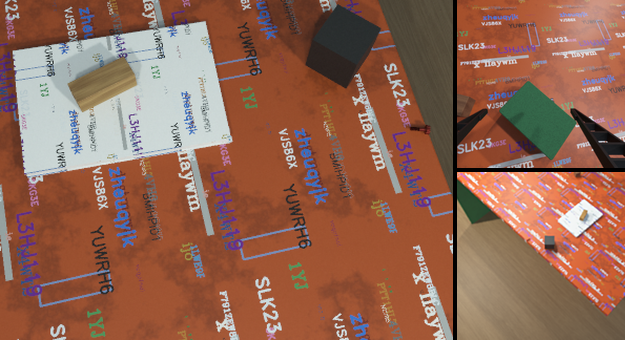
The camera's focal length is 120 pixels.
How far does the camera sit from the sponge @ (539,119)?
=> 0.179 metres
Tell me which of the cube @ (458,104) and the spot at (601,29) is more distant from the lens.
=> The spot at (601,29)
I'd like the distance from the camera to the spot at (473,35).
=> 0.253 metres
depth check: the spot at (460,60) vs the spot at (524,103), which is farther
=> The spot at (460,60)
